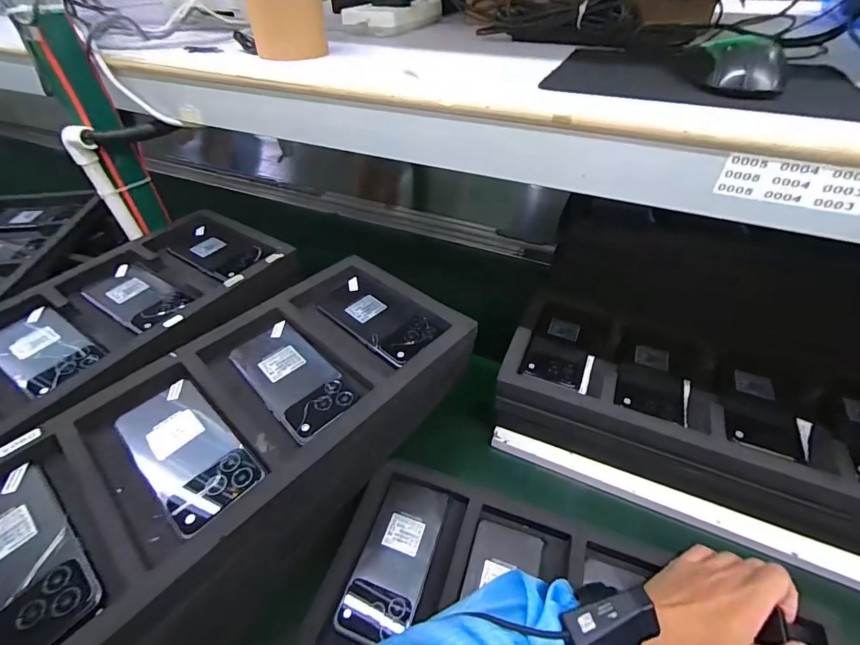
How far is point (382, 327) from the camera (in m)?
0.475
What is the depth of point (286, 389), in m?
0.419
